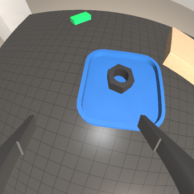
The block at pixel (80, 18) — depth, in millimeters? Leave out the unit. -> 252
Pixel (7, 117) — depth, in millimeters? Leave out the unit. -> 170
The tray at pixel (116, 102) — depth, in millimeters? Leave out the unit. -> 178
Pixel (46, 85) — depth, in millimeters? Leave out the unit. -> 194
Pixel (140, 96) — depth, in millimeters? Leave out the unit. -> 182
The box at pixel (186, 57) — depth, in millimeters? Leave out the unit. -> 174
